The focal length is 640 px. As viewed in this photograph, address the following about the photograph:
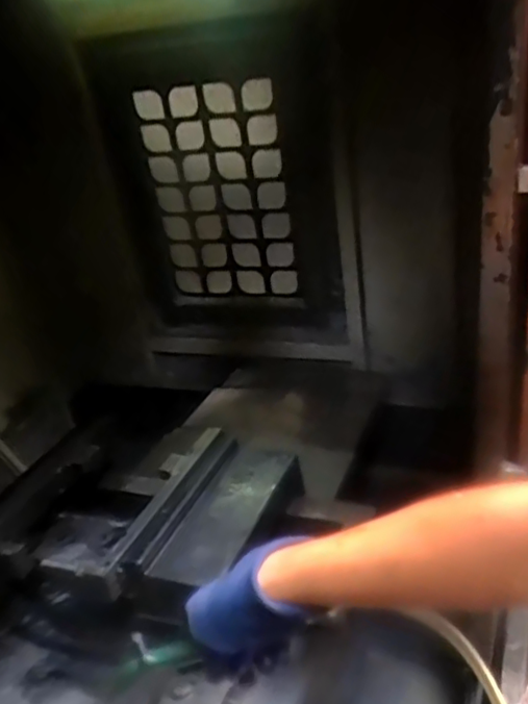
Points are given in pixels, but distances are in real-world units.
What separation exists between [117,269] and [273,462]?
1.216 metres

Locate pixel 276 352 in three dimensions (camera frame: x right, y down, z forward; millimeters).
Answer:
(41, 4, 2017)

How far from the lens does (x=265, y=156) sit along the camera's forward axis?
1.729 m

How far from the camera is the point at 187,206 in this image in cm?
187.3

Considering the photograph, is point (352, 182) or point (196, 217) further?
point (196, 217)

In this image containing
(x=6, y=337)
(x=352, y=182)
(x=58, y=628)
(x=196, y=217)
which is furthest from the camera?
(x=6, y=337)

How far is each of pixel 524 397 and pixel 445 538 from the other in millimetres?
691

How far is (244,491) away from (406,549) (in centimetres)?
62.7

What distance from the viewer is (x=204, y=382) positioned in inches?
86.86

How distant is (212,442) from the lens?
3.428 ft

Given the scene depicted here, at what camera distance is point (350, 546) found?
15.85 inches

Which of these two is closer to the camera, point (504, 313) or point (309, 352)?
point (504, 313)

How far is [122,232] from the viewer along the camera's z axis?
1964 mm

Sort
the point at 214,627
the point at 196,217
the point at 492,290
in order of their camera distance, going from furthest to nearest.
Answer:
the point at 196,217
the point at 492,290
the point at 214,627

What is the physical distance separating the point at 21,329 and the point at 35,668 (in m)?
1.499

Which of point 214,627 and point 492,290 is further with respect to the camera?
point 492,290

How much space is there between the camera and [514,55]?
611mm

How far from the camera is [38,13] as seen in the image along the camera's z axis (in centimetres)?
178.9

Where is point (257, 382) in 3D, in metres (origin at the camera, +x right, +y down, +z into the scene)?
(-0.016, 0.090, 1.841)

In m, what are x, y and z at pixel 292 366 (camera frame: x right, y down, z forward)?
(0.083, 0.042, 1.856)

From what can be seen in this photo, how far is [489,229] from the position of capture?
694mm

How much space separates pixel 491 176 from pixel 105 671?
0.808m

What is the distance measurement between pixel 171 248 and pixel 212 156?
0.291 m
